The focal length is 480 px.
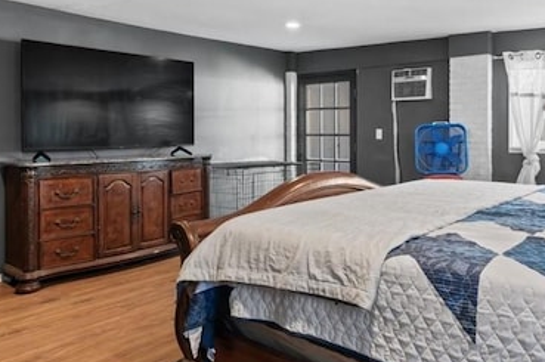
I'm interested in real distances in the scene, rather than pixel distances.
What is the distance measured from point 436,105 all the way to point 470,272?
4296 millimetres

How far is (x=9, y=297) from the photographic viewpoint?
388cm

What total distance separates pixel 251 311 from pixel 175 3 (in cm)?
298

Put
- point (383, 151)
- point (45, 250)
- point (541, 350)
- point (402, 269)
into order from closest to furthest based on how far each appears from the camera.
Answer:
point (541, 350), point (402, 269), point (45, 250), point (383, 151)

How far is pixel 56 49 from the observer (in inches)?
167

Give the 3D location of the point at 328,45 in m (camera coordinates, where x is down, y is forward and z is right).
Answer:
(-1.69, 5.83, 0.70)

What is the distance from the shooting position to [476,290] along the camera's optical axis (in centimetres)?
133

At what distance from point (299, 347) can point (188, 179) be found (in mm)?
3270

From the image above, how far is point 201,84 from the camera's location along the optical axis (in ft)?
18.2

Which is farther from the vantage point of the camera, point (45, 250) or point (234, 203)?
point (234, 203)

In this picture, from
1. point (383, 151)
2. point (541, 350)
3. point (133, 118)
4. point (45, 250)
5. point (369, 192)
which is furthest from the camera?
point (383, 151)

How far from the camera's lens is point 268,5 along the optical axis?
396 cm

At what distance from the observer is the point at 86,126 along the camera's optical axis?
447cm

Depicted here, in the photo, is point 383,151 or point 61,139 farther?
point 383,151

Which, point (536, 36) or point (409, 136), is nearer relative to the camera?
point (536, 36)

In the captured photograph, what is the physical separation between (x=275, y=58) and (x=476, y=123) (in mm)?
2790

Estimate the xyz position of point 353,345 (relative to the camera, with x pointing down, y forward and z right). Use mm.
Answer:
(529, 1617, 271)

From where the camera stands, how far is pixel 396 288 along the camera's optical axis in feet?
4.93

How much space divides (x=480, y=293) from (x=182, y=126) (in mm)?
4249

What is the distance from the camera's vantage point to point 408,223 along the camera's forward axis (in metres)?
1.81

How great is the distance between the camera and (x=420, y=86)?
537cm

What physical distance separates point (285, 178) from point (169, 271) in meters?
2.45

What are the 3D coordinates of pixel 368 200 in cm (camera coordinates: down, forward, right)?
(9, 243, 49)
